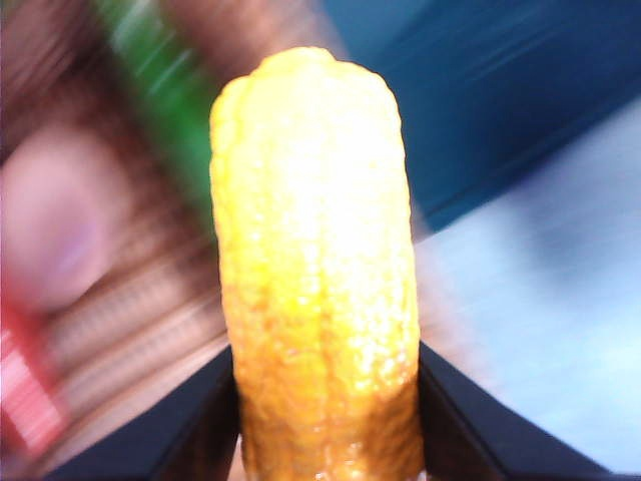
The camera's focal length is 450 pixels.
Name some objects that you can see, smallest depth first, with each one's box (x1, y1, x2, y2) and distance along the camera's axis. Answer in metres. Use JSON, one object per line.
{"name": "pink round object", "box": [1, 126, 128, 311], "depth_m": 0.171}
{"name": "red object", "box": [0, 300, 66, 458], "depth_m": 0.180}
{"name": "green plastic object", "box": [93, 0, 220, 242], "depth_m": 0.195}

